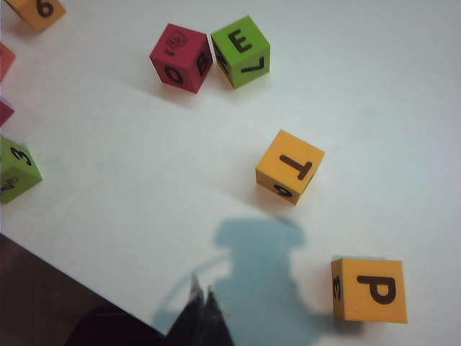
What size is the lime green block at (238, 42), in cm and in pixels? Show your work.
Physical size ≈ 6.7 cm
Edge pixels: (229, 24), (255, 77)
Size in the image = √((255 - 229)² + (77 - 24)²) = 59 px
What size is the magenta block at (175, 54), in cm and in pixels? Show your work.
Physical size ≈ 7.3 cm
Edge pixels: (154, 48), (210, 66)
Size in the image = √((210 - 154)² + (66 - 48)²) = 59 px
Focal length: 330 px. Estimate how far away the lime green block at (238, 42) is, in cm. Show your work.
Distance from the camera = focal length × physical size / size in the image = 330 × 6.7 / 59 = 37.5 cm
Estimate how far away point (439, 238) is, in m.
0.33
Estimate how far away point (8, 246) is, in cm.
116.6
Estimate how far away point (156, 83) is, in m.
0.42
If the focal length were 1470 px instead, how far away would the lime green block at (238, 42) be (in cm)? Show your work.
Distance from the camera = focal length × physical size / size in the image = 1470 × 6.7 / 59 = 166.9 cm
